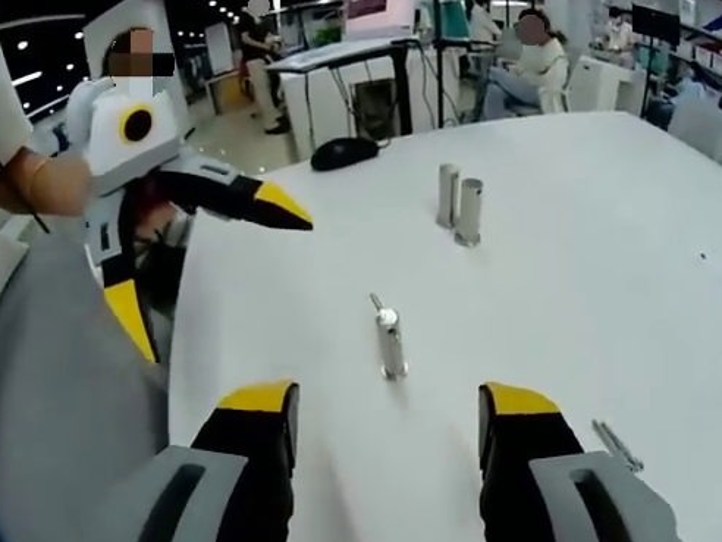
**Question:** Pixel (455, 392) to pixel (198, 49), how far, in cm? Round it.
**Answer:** Roughly 625 cm.

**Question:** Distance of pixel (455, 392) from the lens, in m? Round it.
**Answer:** Around 0.19 m.

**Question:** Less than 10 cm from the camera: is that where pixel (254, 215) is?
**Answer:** no

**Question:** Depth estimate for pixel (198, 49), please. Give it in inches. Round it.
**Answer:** Roughly 155 in from the viewpoint.

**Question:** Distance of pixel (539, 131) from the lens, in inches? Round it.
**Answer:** 20 in or so.

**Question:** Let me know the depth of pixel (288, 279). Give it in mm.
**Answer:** Roughly 295 mm.

